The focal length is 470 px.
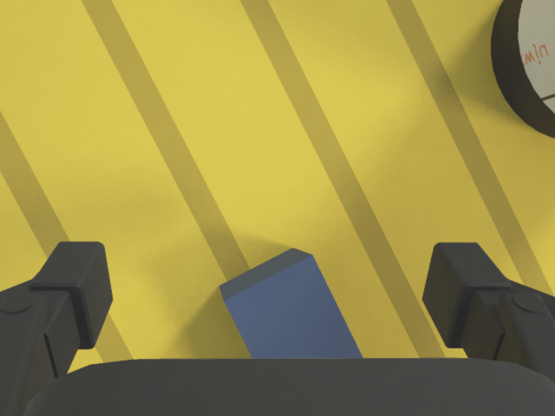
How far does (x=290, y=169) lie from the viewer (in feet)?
0.53

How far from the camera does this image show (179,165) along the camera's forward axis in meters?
0.16

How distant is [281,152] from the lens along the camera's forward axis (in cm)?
16.2

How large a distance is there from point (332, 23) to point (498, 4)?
64 millimetres

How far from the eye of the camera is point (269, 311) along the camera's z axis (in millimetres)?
132

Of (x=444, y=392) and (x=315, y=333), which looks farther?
(x=315, y=333)

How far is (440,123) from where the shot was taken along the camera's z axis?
172mm

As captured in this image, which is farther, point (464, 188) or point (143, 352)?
point (464, 188)

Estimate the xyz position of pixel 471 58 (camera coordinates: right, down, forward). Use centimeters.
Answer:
(7.1, -5.5, 17.4)

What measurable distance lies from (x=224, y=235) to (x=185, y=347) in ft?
0.13

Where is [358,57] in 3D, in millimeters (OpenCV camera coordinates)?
(29, -53, 167)

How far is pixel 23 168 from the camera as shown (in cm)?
14.7

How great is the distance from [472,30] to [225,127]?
0.321 feet

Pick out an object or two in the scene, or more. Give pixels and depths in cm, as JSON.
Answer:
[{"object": "block", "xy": [288, 310], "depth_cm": 13.3}]

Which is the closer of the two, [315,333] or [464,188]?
[315,333]

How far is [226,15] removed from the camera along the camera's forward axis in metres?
0.16

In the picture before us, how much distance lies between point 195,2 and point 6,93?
69mm

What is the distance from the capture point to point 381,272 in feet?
0.55
